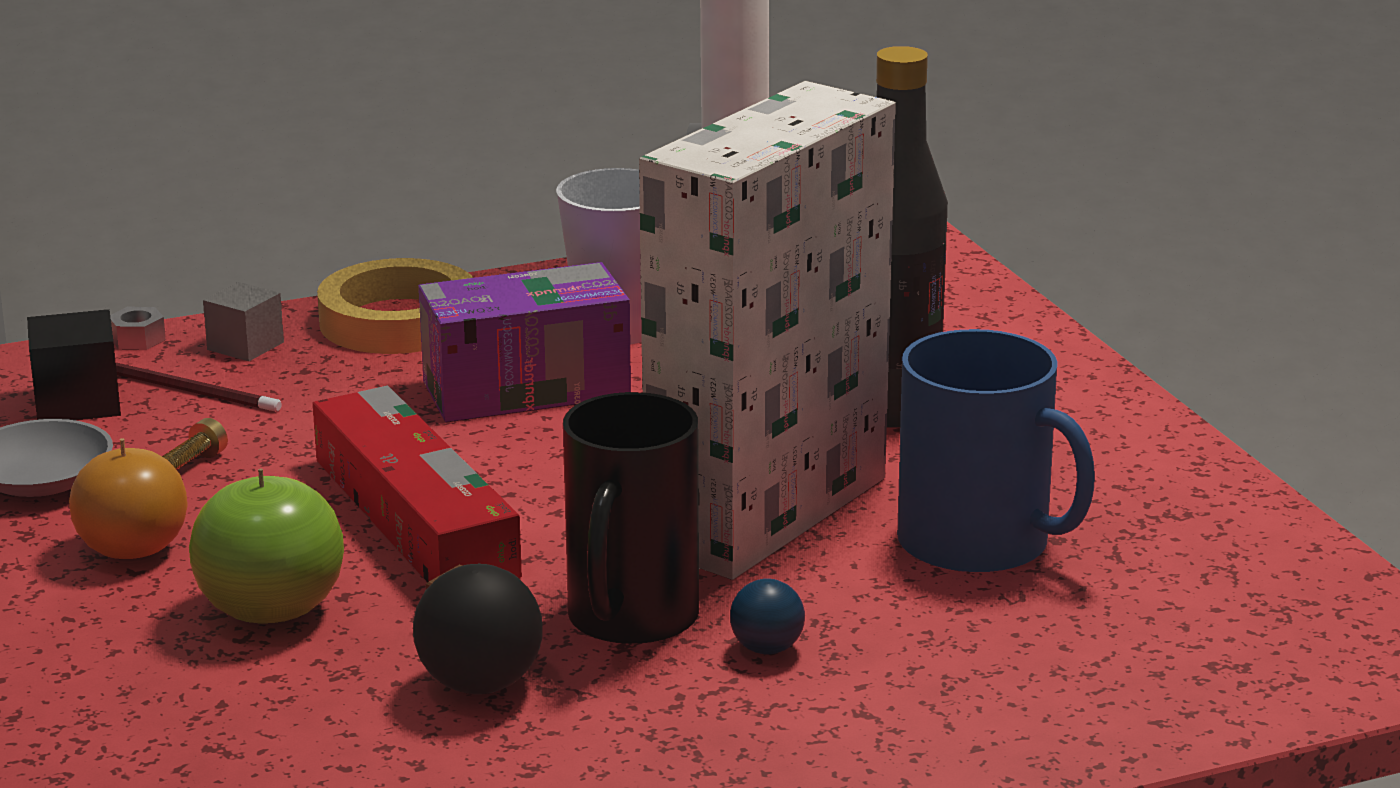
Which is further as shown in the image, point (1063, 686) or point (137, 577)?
point (137, 577)

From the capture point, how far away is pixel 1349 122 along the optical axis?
4340mm

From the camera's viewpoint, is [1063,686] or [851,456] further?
[851,456]

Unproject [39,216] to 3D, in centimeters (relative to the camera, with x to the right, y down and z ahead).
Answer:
(-94.5, -25.4, 400.5)

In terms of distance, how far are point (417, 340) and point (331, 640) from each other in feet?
1.224

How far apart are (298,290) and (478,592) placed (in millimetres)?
2396

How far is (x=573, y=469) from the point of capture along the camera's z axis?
146.3 centimetres

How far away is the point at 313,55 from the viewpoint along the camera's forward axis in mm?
4657

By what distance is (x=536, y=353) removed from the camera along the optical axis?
68.25 inches

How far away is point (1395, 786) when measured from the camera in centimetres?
266.1

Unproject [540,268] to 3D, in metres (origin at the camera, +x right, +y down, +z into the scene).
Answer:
(-0.112, -0.088, 1.958)

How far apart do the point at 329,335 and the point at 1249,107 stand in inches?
110.98

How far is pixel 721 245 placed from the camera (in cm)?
147.0

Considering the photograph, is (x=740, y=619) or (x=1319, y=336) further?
(x=1319, y=336)

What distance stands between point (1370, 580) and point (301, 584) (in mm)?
586

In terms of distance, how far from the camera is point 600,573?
1432 millimetres

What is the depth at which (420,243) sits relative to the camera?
3906 mm

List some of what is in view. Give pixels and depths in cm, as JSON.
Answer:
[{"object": "cube", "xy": [243, 321], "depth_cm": 180.7}, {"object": "nut", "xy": [137, 328], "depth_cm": 182.9}]
